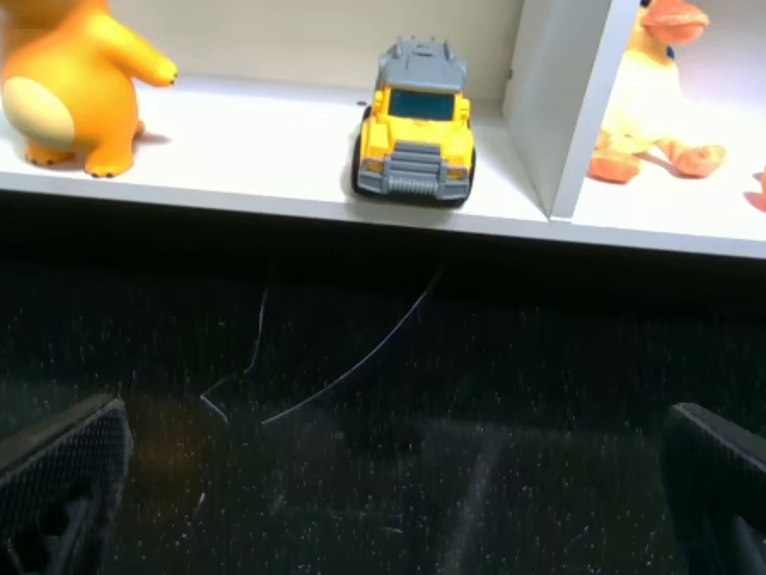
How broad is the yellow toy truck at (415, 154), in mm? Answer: 56 millimetres or so.
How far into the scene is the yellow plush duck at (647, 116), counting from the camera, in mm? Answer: The yellow plush duck at (647, 116) sits about 335 millimetres away.
